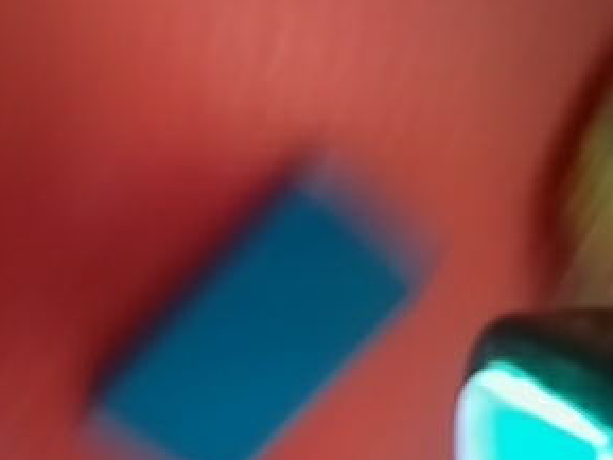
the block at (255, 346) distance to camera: 5 inches.
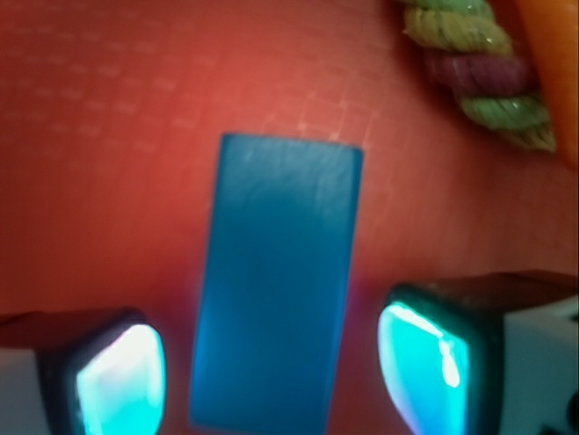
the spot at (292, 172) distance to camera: 3 inches.
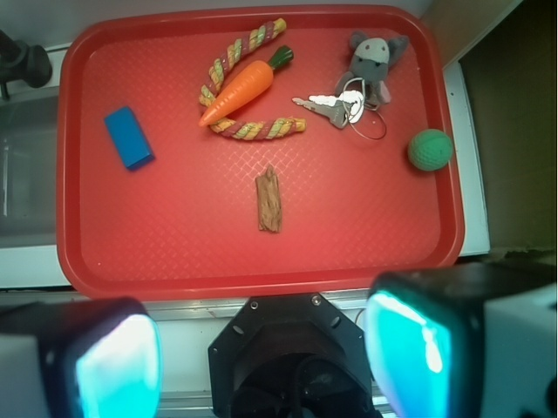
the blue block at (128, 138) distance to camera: 11 inches.
